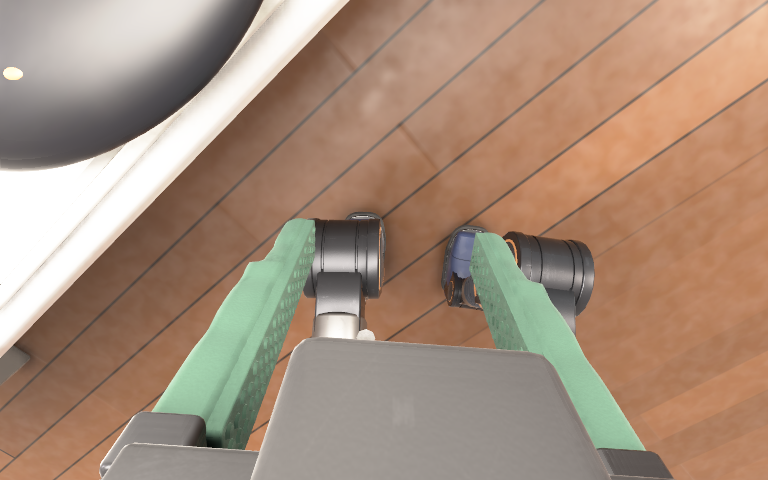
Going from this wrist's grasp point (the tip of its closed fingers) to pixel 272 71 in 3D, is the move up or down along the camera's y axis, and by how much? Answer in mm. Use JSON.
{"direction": "up", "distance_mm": 78}

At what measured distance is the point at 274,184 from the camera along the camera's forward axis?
3.174ft

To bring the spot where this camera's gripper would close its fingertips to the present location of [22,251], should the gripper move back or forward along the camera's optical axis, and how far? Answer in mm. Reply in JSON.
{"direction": "forward", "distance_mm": 28}

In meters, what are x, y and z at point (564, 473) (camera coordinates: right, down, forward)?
(0.015, 0.020, 0.036)

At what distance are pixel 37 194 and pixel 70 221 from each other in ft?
0.054

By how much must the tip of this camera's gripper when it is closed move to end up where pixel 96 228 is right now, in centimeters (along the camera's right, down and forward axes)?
(-14.8, -0.8, 4.1)

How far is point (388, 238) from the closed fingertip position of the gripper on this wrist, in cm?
85.3

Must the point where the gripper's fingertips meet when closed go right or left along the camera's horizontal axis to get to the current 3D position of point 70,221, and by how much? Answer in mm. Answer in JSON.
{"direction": "left", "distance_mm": 148}

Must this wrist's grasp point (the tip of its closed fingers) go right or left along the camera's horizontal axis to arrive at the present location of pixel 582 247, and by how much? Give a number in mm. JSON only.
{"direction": "right", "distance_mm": 268}

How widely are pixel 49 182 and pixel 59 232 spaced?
25 mm

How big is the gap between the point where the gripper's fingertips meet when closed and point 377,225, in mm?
391

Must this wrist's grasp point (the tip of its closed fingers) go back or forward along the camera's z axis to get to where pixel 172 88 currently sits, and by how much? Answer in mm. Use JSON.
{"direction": "back", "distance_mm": 33}

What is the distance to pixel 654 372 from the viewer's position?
1.186 metres

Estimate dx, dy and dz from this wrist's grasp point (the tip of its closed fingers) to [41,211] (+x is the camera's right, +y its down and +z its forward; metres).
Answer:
(-0.159, -0.015, 0.021)

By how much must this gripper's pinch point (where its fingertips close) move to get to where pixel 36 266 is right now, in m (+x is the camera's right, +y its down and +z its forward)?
(-0.174, 0.011, 0.037)

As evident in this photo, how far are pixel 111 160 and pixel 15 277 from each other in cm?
8.7

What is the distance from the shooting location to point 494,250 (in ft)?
0.491

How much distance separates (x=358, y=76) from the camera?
866 mm

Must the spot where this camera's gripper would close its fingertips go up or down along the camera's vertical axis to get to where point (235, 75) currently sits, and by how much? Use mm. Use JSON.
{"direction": "up", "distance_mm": 71}

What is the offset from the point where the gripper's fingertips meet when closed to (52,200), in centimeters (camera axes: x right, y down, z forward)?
(-15.2, -2.0, 1.9)
